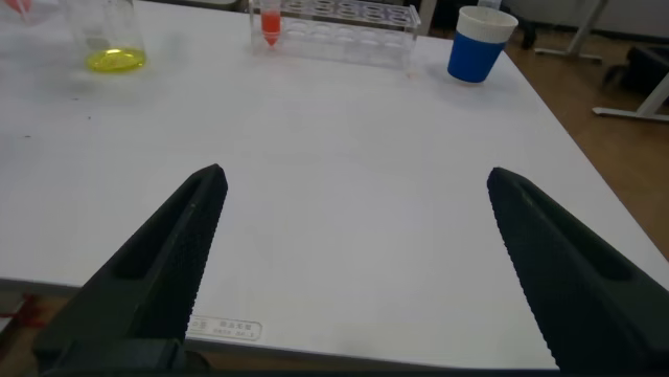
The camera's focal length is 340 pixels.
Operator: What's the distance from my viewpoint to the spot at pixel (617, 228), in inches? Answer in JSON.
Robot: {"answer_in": 12.6}
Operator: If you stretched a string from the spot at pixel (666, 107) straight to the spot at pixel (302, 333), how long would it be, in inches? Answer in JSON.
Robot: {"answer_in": 120.6}
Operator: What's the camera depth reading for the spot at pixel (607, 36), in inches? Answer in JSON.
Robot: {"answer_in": 127.9}
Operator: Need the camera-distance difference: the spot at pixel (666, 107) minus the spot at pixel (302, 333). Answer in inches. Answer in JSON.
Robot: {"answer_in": 78.7}
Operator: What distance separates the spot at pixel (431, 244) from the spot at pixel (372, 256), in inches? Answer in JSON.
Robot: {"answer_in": 2.1}
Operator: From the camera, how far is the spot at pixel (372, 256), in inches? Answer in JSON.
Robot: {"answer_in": 10.7}
